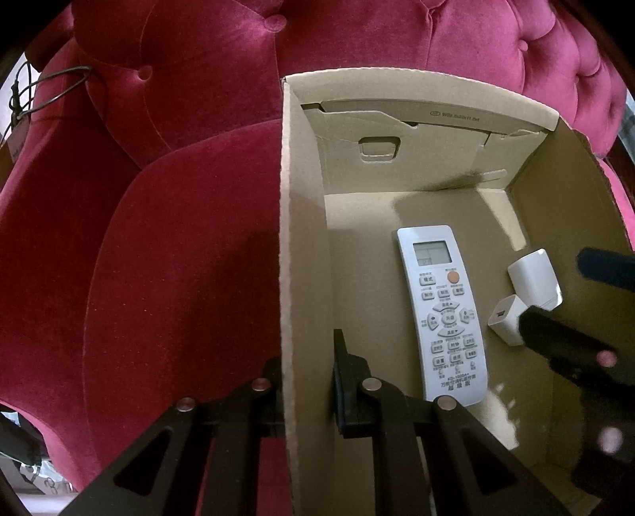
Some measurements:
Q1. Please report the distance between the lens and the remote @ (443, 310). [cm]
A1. 14.3 cm

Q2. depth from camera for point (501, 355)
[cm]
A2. 14.2 cm

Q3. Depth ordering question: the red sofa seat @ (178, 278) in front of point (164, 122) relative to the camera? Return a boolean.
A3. True

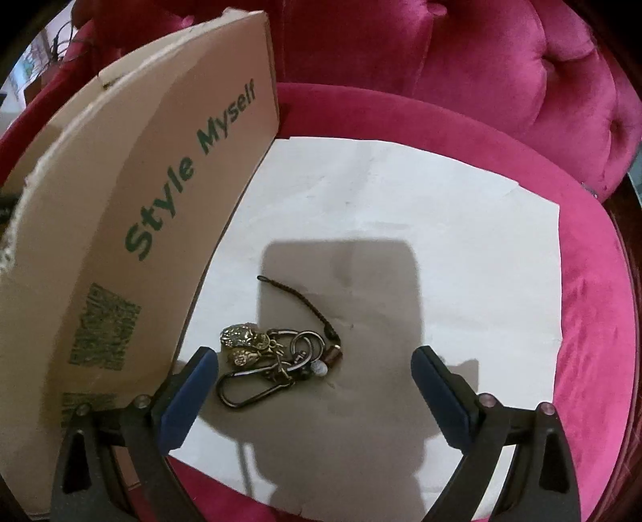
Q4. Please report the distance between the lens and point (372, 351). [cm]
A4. 12.4 cm

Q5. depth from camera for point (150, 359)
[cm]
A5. 9.9 cm

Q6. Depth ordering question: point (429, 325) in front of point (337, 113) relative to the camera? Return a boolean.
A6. True

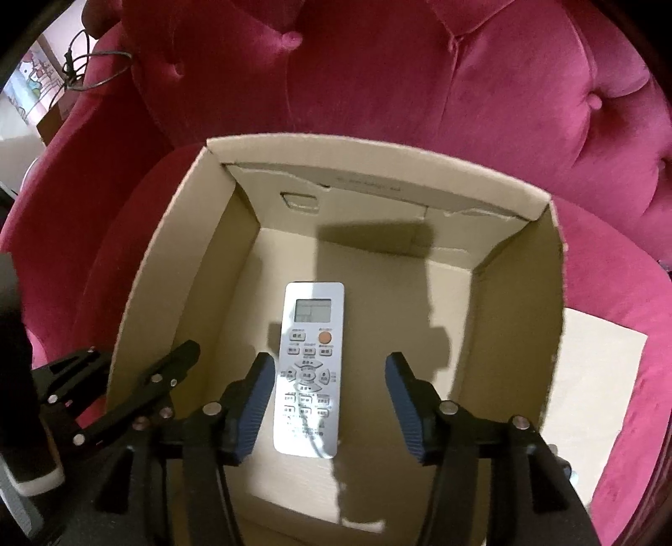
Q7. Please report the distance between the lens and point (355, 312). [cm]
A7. 20.6 cm

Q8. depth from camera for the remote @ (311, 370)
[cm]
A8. 17.8 cm

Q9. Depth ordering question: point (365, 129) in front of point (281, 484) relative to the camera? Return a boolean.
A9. False

